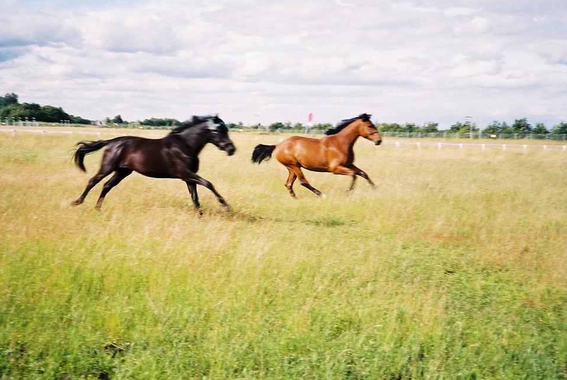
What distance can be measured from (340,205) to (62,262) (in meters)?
7.65

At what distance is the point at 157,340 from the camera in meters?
4.45

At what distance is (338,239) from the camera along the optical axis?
9055mm

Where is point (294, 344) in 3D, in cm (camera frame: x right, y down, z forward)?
(10, 147, 460)

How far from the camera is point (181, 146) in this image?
33.7 ft

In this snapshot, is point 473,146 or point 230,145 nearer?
point 230,145

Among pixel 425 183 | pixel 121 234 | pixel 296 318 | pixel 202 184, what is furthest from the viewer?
pixel 425 183

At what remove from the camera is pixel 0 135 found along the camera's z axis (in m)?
34.9

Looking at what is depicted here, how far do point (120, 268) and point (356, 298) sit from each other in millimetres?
2958

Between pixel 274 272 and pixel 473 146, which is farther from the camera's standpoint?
pixel 473 146

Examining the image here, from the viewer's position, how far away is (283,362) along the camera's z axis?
4.29 metres

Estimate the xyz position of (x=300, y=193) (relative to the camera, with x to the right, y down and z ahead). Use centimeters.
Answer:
(50, 12, 1457)

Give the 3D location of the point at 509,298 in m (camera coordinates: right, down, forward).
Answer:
(3.02, 1.45, 6.59)

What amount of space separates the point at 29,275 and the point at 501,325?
549cm

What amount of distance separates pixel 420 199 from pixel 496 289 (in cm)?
651

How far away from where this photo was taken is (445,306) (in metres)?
6.10

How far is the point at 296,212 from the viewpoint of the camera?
1152 centimetres

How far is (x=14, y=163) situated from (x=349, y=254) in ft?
50.2

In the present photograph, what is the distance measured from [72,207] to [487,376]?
831cm

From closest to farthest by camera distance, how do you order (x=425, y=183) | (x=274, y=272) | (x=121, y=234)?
(x=274, y=272) < (x=121, y=234) < (x=425, y=183)

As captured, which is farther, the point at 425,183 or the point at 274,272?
the point at 425,183

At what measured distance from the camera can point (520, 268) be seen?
26.0 ft

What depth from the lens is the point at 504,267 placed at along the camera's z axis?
318 inches
